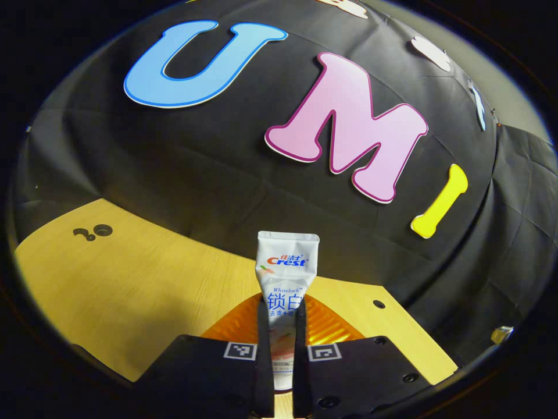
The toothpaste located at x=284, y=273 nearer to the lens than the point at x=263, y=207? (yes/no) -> Yes
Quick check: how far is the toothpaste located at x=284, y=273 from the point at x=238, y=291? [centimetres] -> Just about 29.5 centimeters.
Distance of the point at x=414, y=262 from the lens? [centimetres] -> Approximately 55.2 centimeters.
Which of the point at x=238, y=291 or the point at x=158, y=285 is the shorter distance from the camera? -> The point at x=158, y=285 is in front.
